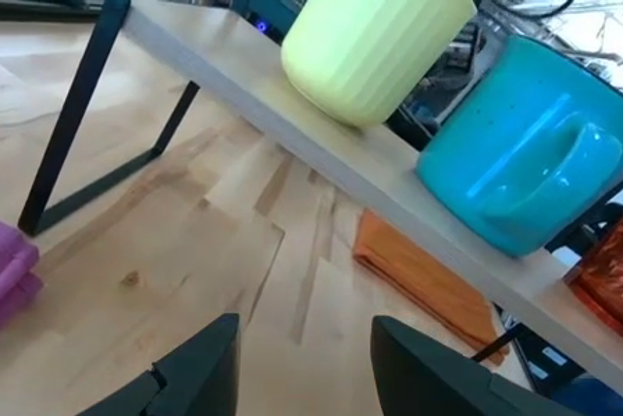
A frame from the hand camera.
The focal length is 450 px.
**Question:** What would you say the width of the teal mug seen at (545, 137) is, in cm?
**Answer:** approximately 11.1 centimeters

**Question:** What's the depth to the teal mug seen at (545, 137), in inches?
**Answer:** approximately 10.9 inches

